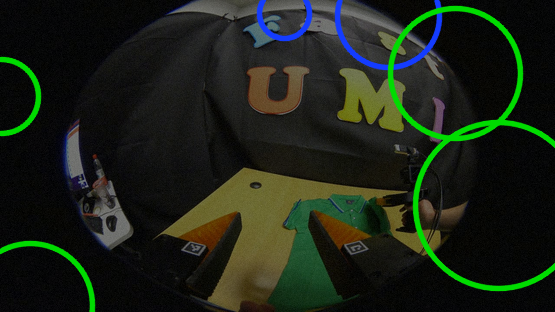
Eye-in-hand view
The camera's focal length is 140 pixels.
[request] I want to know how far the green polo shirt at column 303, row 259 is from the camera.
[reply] About 24.3 cm.
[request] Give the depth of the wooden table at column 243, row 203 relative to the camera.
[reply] About 45.8 cm.
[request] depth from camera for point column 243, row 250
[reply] About 26.7 cm.
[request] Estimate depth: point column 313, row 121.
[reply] About 56.2 cm.
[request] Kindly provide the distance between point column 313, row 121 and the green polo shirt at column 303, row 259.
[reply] About 56.5 cm.
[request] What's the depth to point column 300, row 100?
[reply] About 54.6 cm.
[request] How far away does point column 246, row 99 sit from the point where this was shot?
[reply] About 60.9 cm.
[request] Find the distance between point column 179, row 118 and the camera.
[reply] About 50.6 cm.
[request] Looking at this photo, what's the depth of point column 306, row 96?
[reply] About 53.4 cm.
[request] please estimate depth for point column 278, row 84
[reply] About 54.9 cm.
